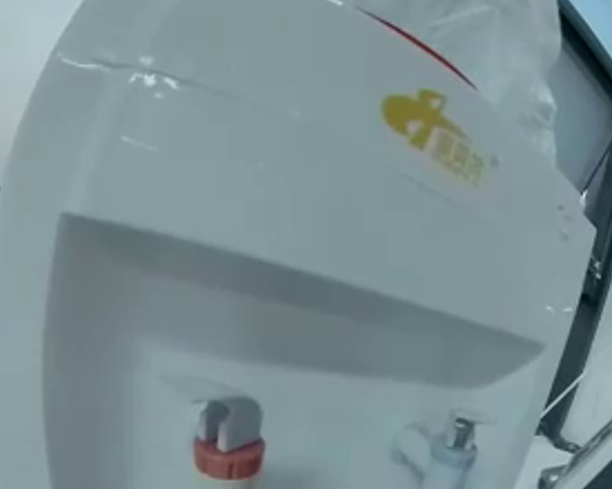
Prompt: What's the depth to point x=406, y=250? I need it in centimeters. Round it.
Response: 14 centimeters

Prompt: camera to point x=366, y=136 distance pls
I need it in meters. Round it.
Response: 0.13 meters

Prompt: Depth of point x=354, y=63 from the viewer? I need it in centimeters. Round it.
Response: 14 centimeters

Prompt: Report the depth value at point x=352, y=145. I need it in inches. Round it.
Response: 5 inches

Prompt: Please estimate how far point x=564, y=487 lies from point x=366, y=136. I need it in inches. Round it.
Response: 6 inches

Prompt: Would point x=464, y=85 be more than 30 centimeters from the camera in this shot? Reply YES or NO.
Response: NO

